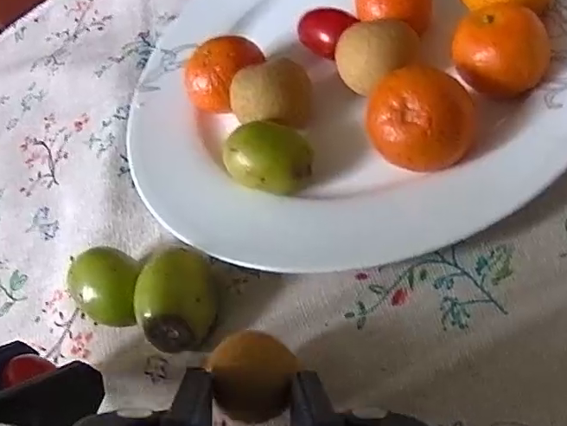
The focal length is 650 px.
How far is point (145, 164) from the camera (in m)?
0.25
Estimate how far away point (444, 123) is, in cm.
17.9
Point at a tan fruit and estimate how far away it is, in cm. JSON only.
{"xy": [377, 48], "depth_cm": 21.1}
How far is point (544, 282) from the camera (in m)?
0.17
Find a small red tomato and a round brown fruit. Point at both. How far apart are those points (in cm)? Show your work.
Small red tomato: at (320, 28), depth ≈ 23.9 cm
Round brown fruit: at (252, 368), depth ≈ 14.1 cm
Difference across the image ≈ 11.2 cm
Depth difference = 23.9 - 14.1 = 9.8 cm
Distance = sqrt(difference across the image^2 + depth difference^2) = sqrt(11.2^2 + 9.8^2) = 14.9 cm
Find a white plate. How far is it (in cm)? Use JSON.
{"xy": [363, 211], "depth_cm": 19.6}
